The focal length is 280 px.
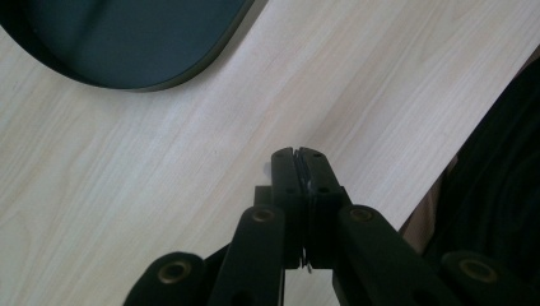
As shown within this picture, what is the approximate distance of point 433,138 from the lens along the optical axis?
0.22 meters

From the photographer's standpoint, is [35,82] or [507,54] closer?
[35,82]

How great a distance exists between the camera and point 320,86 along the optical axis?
211 mm

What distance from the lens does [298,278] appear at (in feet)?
0.75

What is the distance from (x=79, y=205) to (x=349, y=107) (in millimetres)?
219

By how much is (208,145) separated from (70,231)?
0.12 metres

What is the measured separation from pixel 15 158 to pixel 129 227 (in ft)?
0.31

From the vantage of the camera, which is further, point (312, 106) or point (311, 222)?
point (312, 106)

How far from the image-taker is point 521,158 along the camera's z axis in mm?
259

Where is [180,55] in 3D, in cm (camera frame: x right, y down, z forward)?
(-6.5, -7.1, 20.0)

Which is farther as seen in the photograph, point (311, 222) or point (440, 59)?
point (440, 59)

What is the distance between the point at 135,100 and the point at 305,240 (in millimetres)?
171

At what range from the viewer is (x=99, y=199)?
20.8 cm

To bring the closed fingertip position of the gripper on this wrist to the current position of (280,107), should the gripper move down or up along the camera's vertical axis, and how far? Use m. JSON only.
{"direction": "up", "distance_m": 0.042}

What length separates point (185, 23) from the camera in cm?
19.7

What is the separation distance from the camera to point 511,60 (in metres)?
0.22

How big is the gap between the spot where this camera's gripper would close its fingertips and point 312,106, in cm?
11.0

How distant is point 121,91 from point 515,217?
36.8 centimetres

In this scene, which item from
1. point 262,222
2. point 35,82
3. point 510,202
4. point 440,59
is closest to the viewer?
point 262,222

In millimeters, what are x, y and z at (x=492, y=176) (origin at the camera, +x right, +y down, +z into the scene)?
(215, 23, 266)

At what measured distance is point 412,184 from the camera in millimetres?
228

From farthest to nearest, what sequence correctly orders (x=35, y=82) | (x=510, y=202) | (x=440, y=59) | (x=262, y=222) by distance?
1. (x=510, y=202)
2. (x=440, y=59)
3. (x=35, y=82)
4. (x=262, y=222)

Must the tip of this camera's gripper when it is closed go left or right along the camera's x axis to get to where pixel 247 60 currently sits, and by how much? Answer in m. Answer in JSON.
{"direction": "left", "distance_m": 0.026}

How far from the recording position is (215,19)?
0.651 feet

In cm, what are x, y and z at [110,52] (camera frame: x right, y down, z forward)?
(-11.3, -7.1, 19.4)

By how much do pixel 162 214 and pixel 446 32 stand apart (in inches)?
10.33

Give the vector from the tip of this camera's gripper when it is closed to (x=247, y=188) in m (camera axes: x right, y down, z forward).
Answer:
(-0.027, 0.020, 0.102)
